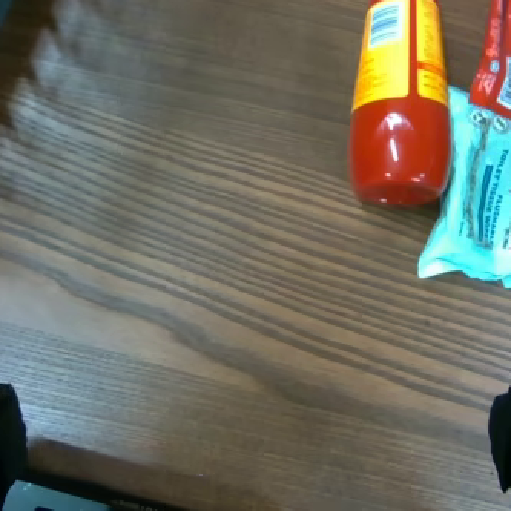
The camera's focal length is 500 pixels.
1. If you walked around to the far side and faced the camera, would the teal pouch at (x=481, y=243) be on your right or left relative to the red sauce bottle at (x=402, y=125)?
left
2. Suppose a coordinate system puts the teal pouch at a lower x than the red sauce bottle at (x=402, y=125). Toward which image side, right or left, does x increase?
left
